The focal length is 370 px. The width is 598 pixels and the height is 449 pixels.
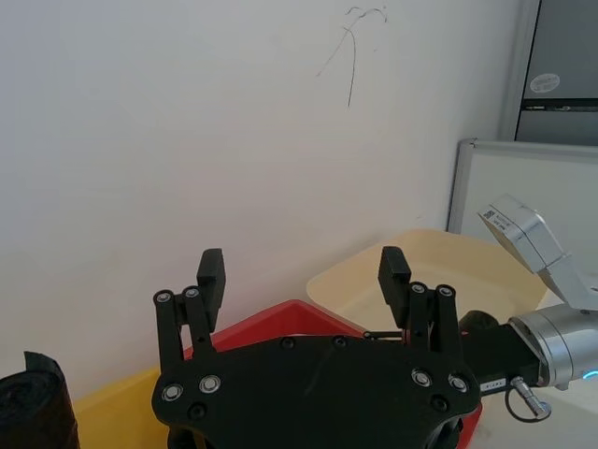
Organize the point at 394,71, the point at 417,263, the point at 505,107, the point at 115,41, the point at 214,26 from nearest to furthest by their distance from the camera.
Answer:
the point at 115,41
the point at 214,26
the point at 394,71
the point at 417,263
the point at 505,107

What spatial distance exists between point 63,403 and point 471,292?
0.676 metres

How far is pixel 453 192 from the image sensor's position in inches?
36.10

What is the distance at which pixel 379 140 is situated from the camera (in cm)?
63.9

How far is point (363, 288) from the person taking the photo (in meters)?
0.664

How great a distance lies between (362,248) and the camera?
27.51 inches

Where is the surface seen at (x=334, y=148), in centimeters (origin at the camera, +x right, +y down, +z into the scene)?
(5.5, -11.9, 56.5)

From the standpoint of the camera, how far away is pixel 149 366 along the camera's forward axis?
0.408 m

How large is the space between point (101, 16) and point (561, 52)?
1084 millimetres

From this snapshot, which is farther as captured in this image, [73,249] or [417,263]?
[417,263]

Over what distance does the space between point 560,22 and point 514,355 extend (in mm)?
1005

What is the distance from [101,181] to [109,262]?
78mm

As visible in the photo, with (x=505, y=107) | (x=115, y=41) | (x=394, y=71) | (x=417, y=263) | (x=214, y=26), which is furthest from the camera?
(x=505, y=107)

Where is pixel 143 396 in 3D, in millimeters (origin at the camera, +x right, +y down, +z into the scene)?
(-143, 157, 337)

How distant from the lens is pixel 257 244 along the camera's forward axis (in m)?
0.502

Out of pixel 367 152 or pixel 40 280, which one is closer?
pixel 40 280

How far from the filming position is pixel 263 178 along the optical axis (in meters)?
0.479

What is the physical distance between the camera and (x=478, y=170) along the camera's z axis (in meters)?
0.869

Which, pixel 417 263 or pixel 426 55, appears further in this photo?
pixel 417 263

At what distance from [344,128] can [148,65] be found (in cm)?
31.2

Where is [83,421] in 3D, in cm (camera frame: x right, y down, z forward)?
(-17.6, 16.1, 29.9)

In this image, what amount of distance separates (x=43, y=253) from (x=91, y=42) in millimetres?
180

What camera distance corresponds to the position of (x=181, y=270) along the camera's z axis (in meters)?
0.419
